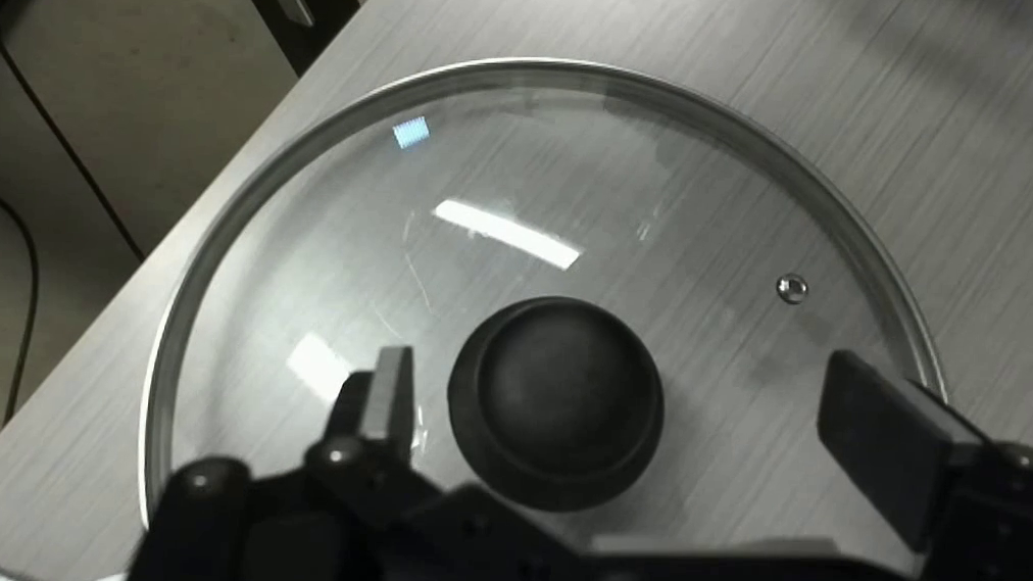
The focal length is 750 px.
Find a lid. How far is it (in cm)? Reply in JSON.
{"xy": [539, 221], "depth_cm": 26.3}
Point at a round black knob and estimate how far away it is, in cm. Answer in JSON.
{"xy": [552, 392], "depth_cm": 16.3}
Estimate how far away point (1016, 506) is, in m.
0.099
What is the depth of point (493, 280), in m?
0.260
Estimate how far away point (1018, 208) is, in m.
0.254
